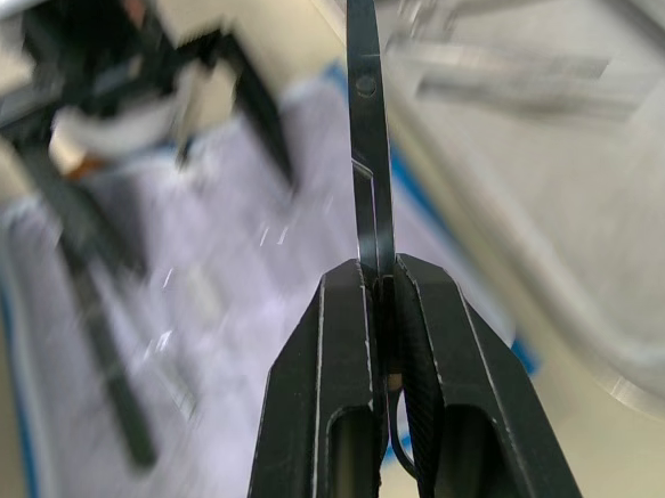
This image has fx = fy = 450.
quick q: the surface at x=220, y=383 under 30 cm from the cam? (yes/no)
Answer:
yes
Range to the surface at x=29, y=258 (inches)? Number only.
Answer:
7.5
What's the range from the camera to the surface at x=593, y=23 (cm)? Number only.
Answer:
27.2
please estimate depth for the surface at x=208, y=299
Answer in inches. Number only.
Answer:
7.3
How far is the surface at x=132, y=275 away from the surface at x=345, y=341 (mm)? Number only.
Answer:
145
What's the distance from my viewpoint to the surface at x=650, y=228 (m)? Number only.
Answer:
0.213
